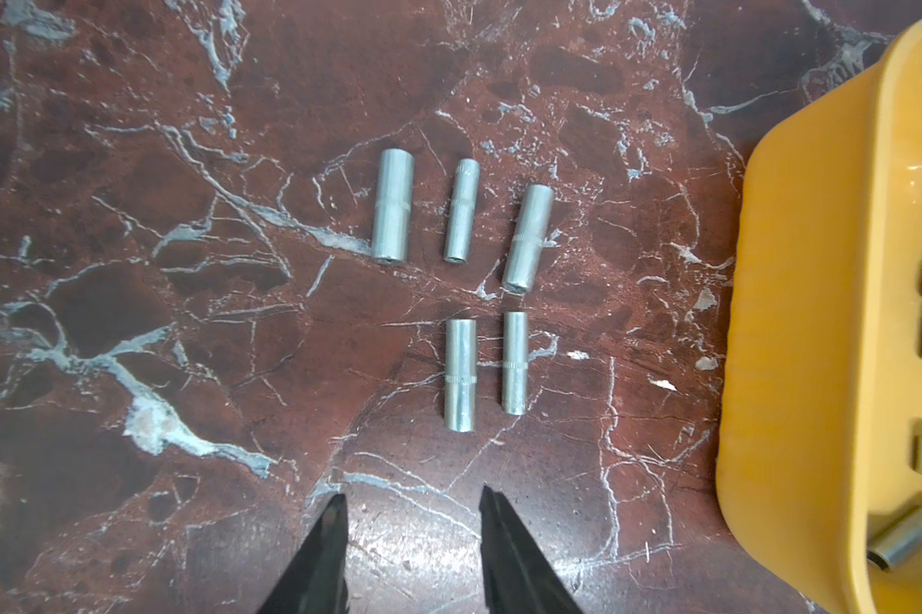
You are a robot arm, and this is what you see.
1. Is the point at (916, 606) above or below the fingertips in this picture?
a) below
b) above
a
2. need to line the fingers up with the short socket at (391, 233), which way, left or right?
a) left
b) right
a
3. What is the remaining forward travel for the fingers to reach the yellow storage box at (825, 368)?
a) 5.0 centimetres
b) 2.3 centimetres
a
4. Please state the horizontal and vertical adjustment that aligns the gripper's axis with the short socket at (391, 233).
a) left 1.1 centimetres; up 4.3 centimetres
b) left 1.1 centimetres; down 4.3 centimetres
a
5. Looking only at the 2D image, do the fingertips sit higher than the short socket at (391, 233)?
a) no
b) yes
a
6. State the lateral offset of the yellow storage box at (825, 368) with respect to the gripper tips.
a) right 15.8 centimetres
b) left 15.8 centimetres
a
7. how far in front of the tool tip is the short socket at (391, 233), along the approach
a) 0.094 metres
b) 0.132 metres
a
